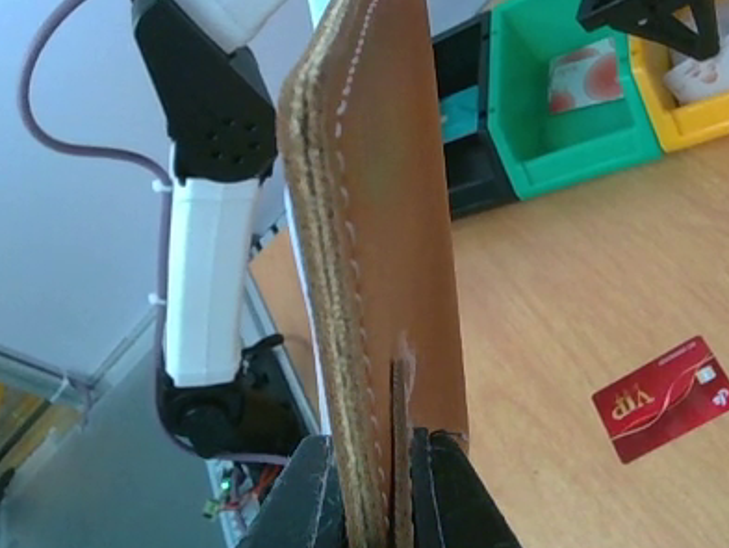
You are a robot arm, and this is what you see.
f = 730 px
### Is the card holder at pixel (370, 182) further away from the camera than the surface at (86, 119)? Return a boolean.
False

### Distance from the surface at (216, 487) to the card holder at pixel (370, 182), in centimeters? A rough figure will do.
roughly 68 centimeters

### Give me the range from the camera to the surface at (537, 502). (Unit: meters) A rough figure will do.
Roughly 0.51 meters.

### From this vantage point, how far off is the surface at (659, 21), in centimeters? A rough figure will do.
Somewhere near 46 centimeters.

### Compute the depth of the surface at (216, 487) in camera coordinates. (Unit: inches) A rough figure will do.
I'd estimate 29 inches.

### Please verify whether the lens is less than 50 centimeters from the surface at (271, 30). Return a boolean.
False

